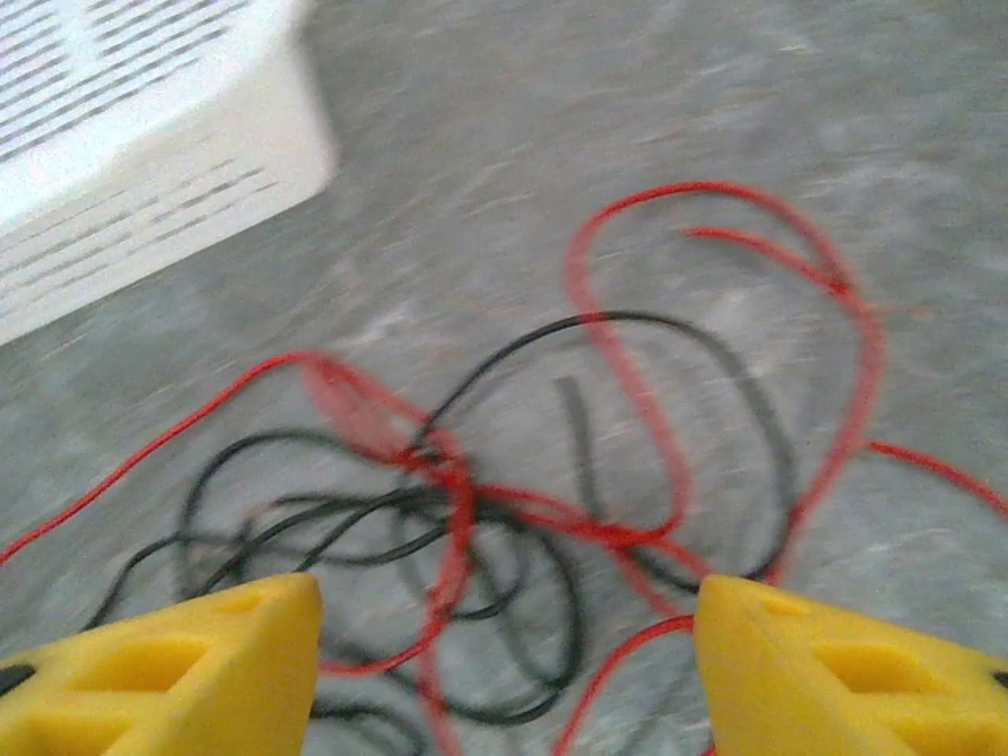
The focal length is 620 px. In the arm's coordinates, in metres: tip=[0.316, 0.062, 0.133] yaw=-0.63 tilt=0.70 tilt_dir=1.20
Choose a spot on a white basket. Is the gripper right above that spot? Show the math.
White basket: pixel (163, 129)
Going straight down, the gripper lands at: (587, 551)
Gap right in the image ≈ -0.088 m
Gap up in the image ≈ 0.102 m
Image right, in the arm's axes = (cos(yaw), sin(yaw)) = (cos(-0.63), sin(-0.63)) = (0.808, -0.589)
Image up, in the arm's axes = (-sin(yaw), cos(yaw)) = (0.589, 0.808)
Move = gap right × image right + gap up × image up = -0.088 × (0.808, -0.589) + 0.102 × (0.589, 0.808) = (-0.011, 0.134) m
New position = tip + move = (0.316, 0.062) + (-0.011, 0.134) = (0.305, 0.196) m
Distance to move = √((-0.011)² + 0.134²) = 0.134 m
Lined up (within 0.02 m)? 0.134 ≥ 0.02, so no
